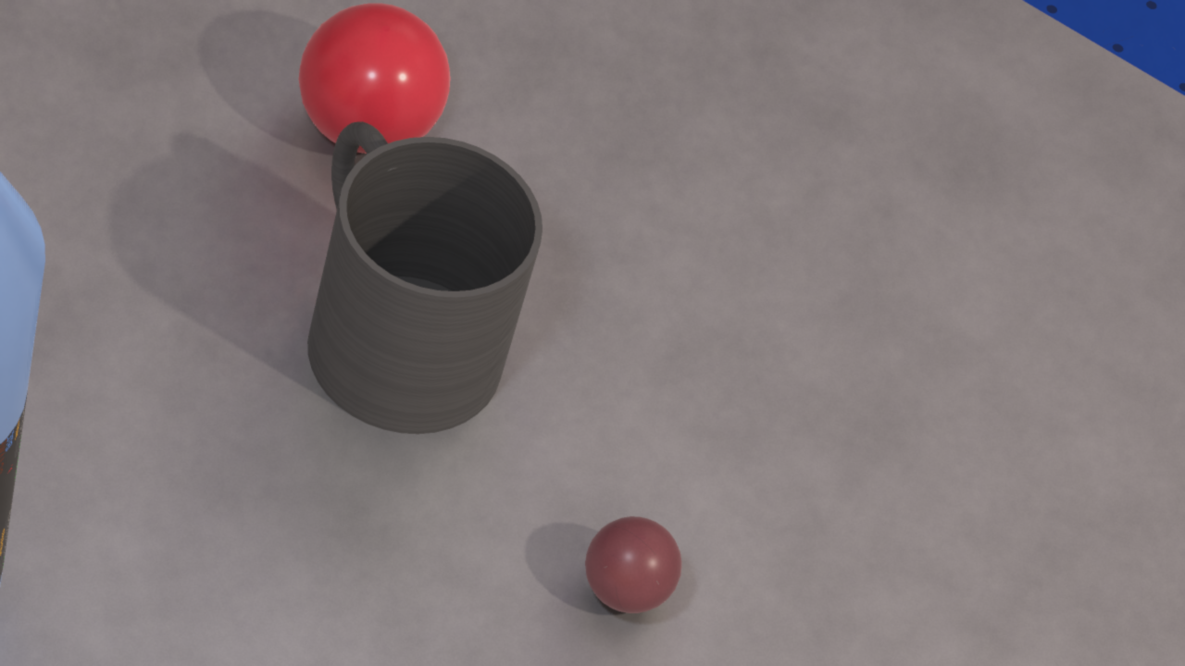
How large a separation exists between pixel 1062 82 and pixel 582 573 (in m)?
0.389

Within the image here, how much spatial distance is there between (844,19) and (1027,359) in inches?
8.11

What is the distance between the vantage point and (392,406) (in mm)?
1646

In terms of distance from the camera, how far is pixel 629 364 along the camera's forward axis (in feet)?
5.597

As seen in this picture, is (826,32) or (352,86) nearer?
(352,86)

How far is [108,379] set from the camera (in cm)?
164.7

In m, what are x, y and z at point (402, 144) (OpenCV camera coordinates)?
(-0.079, -0.078, 1.631)

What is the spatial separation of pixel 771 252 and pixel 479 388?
177mm

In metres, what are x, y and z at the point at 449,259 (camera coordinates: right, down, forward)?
(-0.062, -0.032, 1.693)

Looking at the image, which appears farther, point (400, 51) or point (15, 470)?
point (400, 51)

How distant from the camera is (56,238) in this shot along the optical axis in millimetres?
1687

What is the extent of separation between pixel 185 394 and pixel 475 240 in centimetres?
14.0

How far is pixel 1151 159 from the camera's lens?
6.042 ft

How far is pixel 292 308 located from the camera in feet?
5.540

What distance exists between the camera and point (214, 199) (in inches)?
67.60

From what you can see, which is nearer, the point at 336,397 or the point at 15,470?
the point at 15,470

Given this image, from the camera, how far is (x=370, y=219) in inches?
65.49
